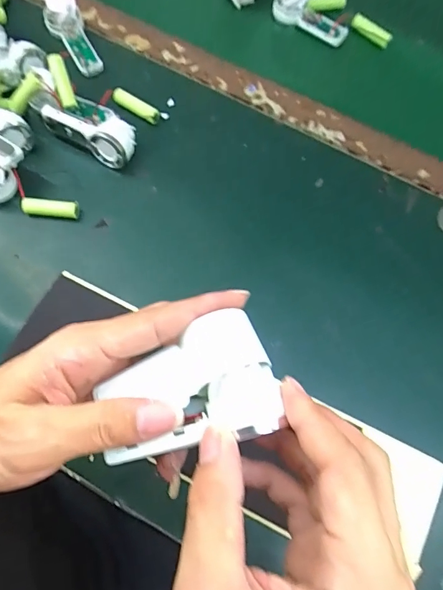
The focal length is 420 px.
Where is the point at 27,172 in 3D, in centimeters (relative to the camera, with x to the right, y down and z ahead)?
(-19.8, -12.6, 42.0)

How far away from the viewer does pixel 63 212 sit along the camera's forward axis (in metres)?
0.406

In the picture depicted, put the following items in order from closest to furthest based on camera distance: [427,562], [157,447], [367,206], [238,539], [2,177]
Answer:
[238,539], [157,447], [427,562], [2,177], [367,206]

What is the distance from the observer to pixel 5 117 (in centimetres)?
40.7

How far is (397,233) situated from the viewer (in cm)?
43.0

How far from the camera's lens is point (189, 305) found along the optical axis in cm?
20.6

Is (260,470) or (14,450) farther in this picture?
(260,470)

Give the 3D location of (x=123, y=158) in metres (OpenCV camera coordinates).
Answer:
(-0.099, -0.139, 0.420)

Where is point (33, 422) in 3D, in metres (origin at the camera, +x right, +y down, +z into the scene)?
(-0.083, 0.056, 0.181)

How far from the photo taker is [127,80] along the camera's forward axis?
0.473m

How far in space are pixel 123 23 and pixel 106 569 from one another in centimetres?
61.6

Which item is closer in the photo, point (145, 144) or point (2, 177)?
point (2, 177)

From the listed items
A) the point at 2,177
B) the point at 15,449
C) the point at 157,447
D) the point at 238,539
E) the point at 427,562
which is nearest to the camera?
the point at 238,539

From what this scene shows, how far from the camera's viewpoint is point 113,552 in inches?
16.98

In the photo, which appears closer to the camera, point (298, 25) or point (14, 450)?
point (14, 450)

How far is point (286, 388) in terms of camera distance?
195 millimetres

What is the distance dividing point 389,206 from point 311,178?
0.084m

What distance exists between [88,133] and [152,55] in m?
0.145

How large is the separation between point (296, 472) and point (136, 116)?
15.21 inches

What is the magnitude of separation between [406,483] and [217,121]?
0.391 meters

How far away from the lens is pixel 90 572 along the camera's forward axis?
411 mm

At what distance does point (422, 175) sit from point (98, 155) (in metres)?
0.335

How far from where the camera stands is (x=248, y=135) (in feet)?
1.482
